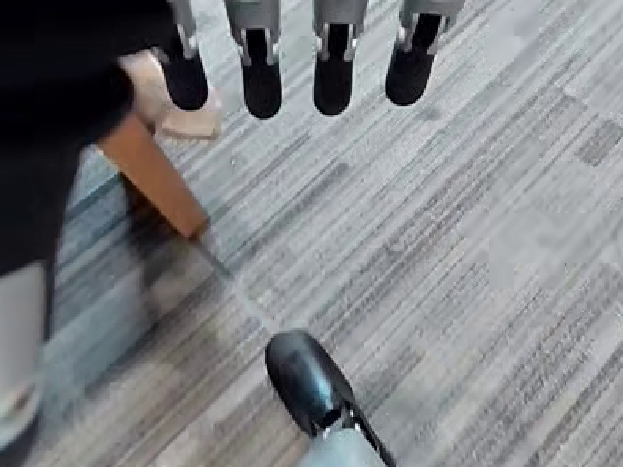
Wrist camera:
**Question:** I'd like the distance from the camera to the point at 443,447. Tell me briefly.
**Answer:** It's about 575 millimetres away.

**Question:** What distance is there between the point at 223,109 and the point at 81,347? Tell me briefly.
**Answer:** That's roughly 387 millimetres.

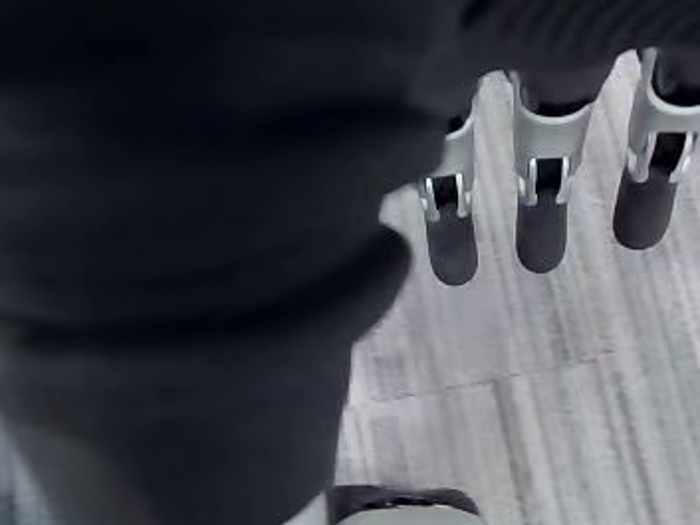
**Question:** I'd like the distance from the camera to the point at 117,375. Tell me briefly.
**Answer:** It's about 75 millimetres away.

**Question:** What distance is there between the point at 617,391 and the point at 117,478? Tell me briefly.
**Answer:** That's roughly 569 millimetres.

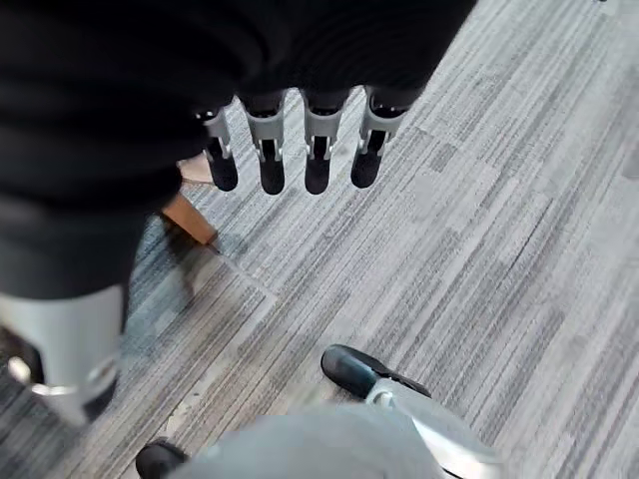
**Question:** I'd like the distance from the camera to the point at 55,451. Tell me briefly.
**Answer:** It's about 564 millimetres away.

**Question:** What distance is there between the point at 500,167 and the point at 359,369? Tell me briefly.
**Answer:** That's roughly 547 millimetres.

